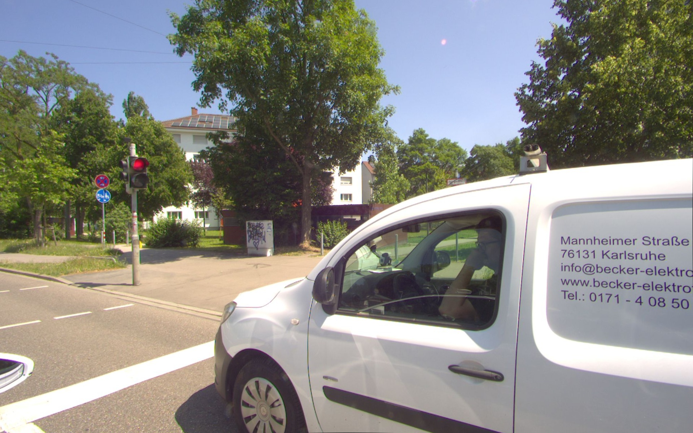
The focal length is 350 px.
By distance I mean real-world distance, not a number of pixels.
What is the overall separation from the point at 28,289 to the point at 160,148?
23514 millimetres

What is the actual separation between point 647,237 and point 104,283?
416 inches

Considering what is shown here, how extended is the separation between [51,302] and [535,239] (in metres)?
8.62

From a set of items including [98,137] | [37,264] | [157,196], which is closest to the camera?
[37,264]

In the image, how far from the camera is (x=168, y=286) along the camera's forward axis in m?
8.37

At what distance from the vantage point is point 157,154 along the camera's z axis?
30190mm

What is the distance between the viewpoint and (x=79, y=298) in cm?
734

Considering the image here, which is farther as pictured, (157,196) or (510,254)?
(157,196)

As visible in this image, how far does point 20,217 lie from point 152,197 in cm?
1354

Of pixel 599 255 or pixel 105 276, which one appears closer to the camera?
pixel 599 255

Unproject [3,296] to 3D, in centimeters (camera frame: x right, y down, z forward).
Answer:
(-726, 150, 749)

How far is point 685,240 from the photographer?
1.31 m

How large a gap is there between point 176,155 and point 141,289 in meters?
25.2

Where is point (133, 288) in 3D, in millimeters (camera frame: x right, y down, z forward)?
(-5028, 1471, 8326)

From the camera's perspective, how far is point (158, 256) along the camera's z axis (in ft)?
47.9

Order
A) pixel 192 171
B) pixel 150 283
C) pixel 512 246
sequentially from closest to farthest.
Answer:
pixel 512 246 < pixel 150 283 < pixel 192 171

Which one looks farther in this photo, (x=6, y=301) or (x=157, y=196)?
(x=157, y=196)

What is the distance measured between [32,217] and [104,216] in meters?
11.3

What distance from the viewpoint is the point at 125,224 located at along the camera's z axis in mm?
26418

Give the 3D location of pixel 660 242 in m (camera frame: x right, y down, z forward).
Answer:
(1.19, 0.07, 1.34)

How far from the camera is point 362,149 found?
16.2 metres

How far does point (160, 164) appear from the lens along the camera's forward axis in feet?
98.3

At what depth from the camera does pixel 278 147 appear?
16.2m
